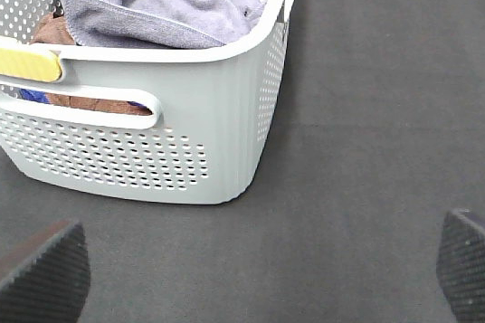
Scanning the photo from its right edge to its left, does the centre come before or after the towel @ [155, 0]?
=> Before
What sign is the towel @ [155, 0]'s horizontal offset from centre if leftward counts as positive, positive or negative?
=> Positive
